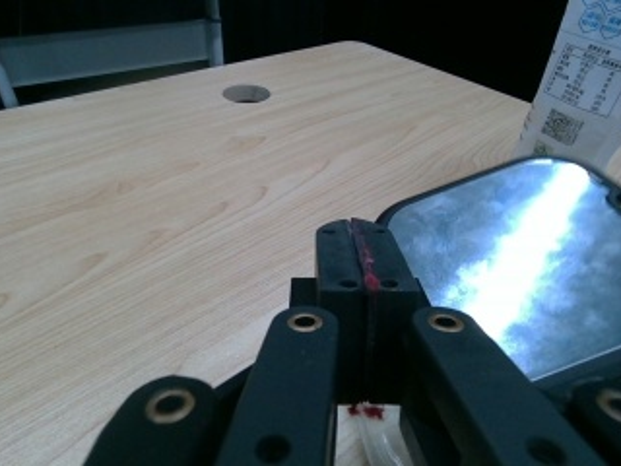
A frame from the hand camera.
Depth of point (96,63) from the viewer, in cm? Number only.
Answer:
141.2
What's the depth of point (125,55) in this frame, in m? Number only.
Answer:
1.450
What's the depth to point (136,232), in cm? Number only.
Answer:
26.0
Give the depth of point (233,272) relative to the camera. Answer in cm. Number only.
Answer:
23.8
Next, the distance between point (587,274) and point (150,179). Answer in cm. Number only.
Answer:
27.7
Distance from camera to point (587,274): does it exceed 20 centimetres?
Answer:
no
